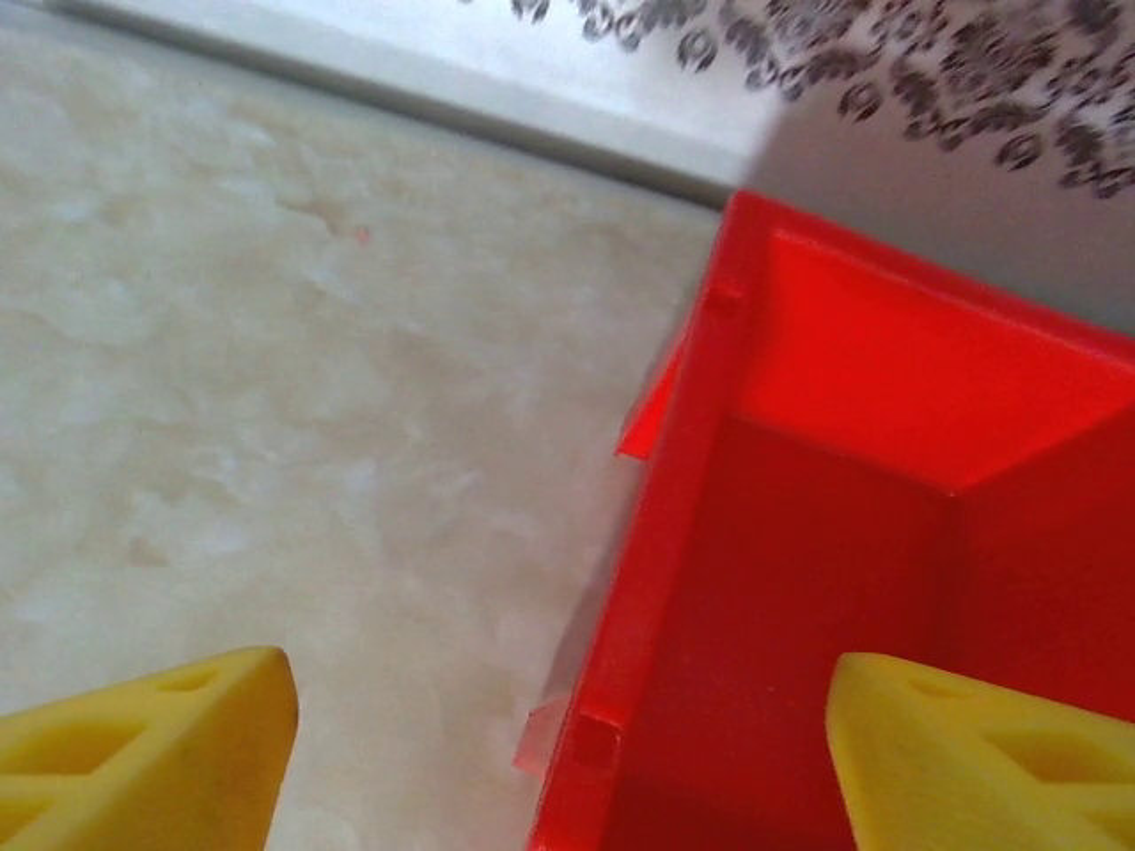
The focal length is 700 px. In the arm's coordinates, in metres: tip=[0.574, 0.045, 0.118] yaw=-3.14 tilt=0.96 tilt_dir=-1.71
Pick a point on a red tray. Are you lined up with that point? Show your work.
Red tray: pixel (889, 444)
Where the gripper would land if lowered vertically: (486, 738)
Offset right in the picture ≈ 0.118 m
Offset up in the picture ≈ 0.084 m
Picture right, in the arm's axes = (cos(yaw), sin(yaw)) = (cos(-3.14), sin(-3.14)) = (-1.000, -0.002)
Picture up, in the arm's axes = (-sin(yaw), cos(yaw)) = (0.002, -1.000)
Move = offset right × picture right + offset up × picture up = 0.118 × (-1.000, -0.002) + 0.084 × (0.002, -1.000) = (-0.118, -0.084) m
New position = tip + move = (0.574, 0.045) + (-0.118, -0.084) = (0.456, -0.039) m
Length of the move = √((-0.118)² + (-0.084)²) = 0.145 m
Lined up (within 0.02 m)? 0.145 ≥ 0.02, so no
